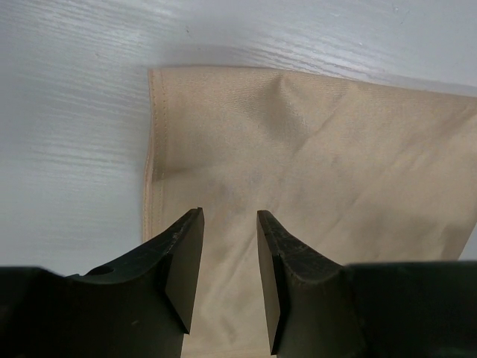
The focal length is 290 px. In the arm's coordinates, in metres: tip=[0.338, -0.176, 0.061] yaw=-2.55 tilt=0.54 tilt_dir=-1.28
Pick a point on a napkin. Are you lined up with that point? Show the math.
Napkin: pixel (313, 149)
Where the gripper would land: (219, 181)
Offset right in the image: about 0.063 m
Offset up in the image: about 0.019 m
Image right, in the arm's axes = (cos(yaw), sin(yaw)) = (cos(-2.55), sin(-2.55)) = (-0.830, -0.558)
Image up, in the arm's axes = (-sin(yaw), cos(yaw)) = (0.558, -0.830)
Move = offset right * image right + offset up * image up = 0.063 * (-0.830, -0.558) + 0.019 * (0.558, -0.830) = (-0.042, -0.051) m
New position = tip + move = (0.338, -0.176) + (-0.042, -0.051) = (0.296, -0.227) m
Distance to move = sqrt((-0.042)^2 + (-0.051)^2) = 0.066 m
Lined up (within 0.02 m)? 0.066 >= 0.02, so no
